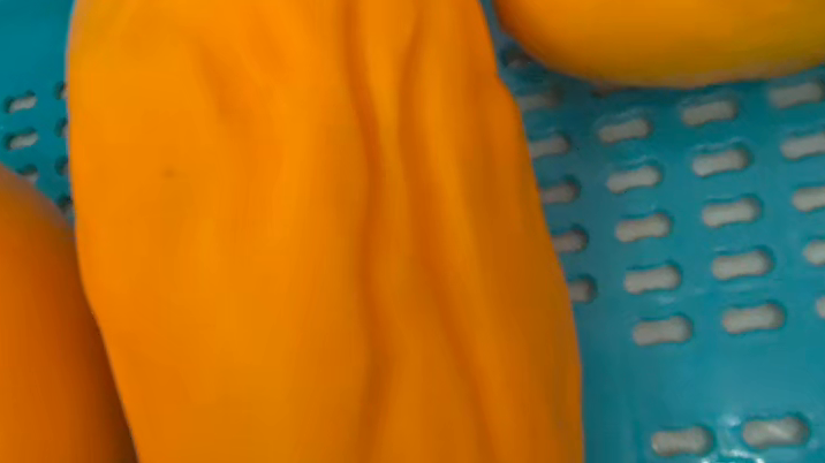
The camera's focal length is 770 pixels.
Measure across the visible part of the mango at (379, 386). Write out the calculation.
Real size ≈ 5.5 cm
Edges: (131, 426), (577, 356)
Size in pixels = √((577 - 131)² + (426 - 356)²) = 451 px
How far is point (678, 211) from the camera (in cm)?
14.0
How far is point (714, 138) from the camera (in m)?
0.140
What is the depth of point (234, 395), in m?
0.083
